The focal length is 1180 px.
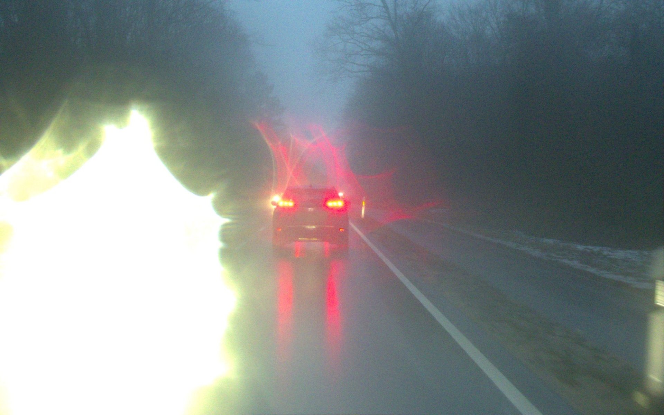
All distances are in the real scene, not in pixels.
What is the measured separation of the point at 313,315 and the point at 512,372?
54.4 feet

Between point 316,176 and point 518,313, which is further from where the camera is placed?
point 316,176

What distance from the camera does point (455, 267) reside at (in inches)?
941

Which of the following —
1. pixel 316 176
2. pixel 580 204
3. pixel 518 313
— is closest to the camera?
pixel 518 313

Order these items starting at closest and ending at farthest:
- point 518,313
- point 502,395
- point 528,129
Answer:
point 502,395
point 518,313
point 528,129

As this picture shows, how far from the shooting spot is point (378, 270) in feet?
85.3

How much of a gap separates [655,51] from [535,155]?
31.7 ft

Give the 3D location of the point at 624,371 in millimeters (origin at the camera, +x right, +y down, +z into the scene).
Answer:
(2603, 1473, 10470)

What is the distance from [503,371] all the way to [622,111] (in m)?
35.9

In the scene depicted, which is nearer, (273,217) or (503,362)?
(503,362)

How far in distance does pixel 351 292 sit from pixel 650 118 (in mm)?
22528

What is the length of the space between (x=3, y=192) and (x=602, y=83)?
71.8 feet

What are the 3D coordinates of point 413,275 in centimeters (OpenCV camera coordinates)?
(144, 122, 2036)

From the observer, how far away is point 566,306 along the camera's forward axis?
854cm

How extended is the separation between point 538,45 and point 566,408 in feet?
123

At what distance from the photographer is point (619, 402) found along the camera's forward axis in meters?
8.69

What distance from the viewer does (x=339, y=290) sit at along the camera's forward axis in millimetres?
25972

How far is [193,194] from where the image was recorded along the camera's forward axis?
190ft

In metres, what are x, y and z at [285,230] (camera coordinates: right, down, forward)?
(-0.97, 0.60, 25.95)

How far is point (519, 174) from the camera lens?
60.1 metres

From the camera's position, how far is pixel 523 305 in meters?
16.0

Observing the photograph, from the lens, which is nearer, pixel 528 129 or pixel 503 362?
pixel 503 362

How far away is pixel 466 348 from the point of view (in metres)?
11.5
